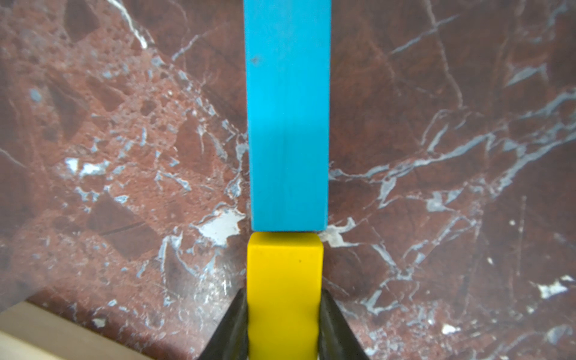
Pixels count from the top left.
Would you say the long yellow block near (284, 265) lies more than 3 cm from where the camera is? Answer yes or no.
yes
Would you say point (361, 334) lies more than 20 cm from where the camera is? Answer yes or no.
no
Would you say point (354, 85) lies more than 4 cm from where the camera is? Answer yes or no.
yes
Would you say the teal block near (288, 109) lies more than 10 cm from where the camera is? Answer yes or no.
no
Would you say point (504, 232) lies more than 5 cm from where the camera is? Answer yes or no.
yes
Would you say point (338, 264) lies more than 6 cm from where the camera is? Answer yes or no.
yes
